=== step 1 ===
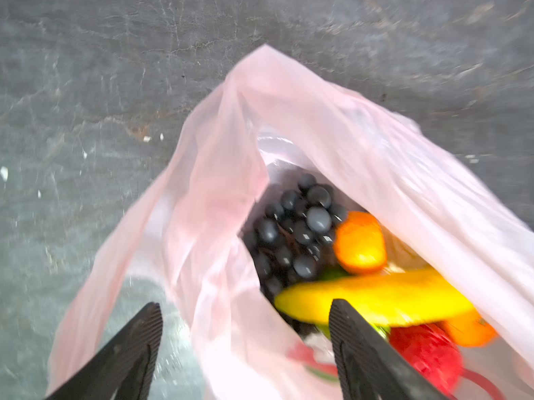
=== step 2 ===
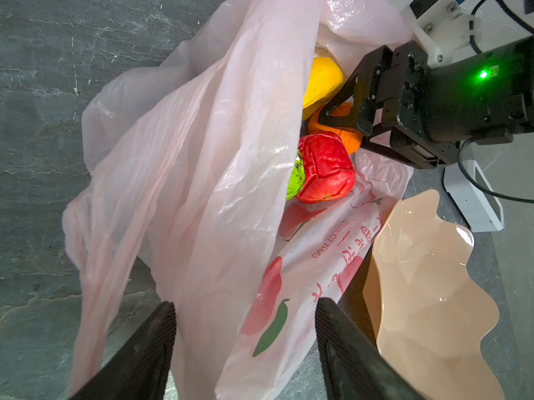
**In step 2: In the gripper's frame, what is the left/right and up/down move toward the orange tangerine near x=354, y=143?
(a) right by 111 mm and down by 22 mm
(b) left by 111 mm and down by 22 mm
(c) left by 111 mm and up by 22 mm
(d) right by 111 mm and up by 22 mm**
d

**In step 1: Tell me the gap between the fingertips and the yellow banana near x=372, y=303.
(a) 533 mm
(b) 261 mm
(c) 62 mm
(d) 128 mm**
d

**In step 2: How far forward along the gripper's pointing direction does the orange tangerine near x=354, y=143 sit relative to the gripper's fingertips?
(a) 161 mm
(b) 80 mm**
a

